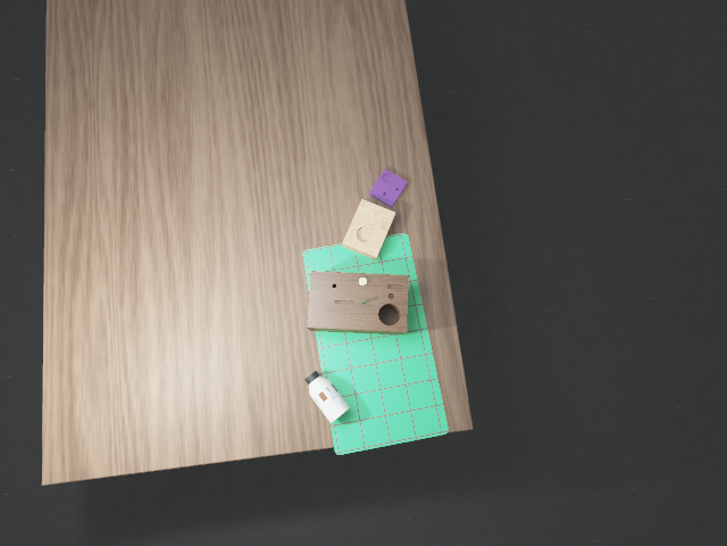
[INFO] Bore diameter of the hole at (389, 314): 43 millimetres
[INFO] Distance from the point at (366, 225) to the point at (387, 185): 112 millimetres
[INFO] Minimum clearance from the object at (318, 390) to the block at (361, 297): 80 millimetres
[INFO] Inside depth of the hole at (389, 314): 70 millimetres
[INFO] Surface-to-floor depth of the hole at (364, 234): 7 millimetres
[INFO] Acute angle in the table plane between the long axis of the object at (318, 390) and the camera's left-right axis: 52 deg
